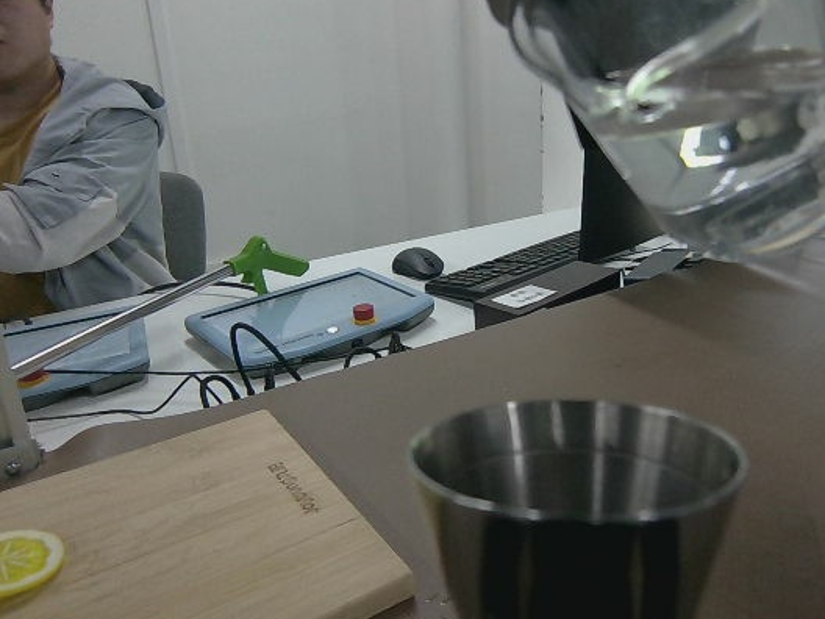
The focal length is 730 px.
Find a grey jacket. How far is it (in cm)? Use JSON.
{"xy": [71, 183], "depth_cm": 115.9}
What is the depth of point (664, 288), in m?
0.88
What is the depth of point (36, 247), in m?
1.11
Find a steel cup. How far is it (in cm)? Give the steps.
Position in the image: (578, 529)
Opposite edges: (435, 533), (724, 533)
Size in the image = 724 − 435 = 289 px
True size ≈ 3.8 cm
Depth = focal length × true size ÷ size in the image = 730 × 3.8 ÷ 289 = 9.6 cm
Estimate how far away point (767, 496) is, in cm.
48.5
